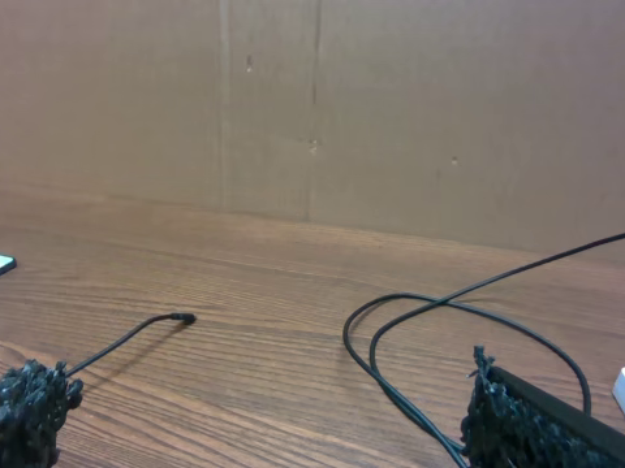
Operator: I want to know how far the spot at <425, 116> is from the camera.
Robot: The spot at <425, 116> sits 572 mm from the camera.
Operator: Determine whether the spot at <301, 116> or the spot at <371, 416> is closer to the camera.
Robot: Comparing the spot at <301, 116> with the spot at <371, 416>, the nearer to the camera is the spot at <371, 416>.
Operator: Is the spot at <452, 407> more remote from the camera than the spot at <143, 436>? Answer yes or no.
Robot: yes
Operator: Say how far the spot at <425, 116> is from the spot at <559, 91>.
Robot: Measured in 3D, the distance from the spot at <425, 116> to the spot at <559, 91> is 152 mm.
